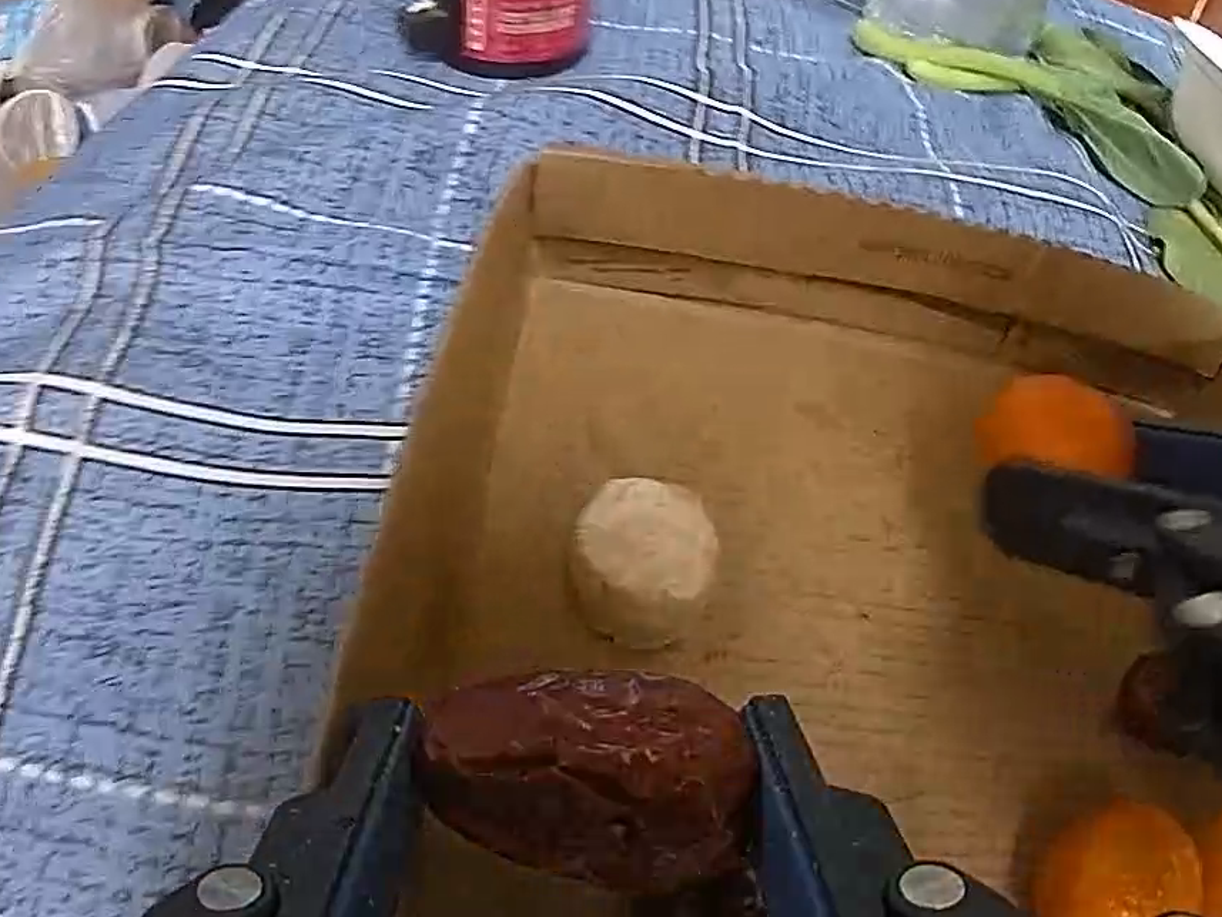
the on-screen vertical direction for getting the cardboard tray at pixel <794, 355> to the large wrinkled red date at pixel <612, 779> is down
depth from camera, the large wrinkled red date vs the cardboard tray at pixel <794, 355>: closer
